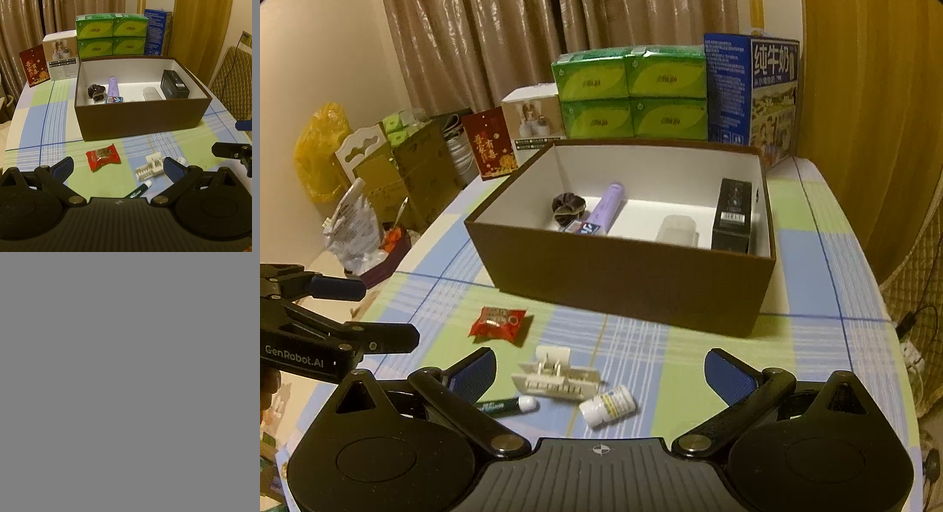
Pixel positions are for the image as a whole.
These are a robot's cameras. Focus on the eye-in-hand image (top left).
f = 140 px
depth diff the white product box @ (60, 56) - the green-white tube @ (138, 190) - 18.4 centimetres
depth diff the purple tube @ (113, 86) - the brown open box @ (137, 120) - 14.2 centimetres
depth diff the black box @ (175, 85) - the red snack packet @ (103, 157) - 10.4 centimetres
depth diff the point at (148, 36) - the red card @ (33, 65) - 7.2 centimetres
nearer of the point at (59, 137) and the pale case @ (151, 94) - the point at (59, 137)
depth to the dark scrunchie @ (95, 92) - 42.9 centimetres
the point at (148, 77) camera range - 52.4 centimetres
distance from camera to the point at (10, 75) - 108.1 centimetres
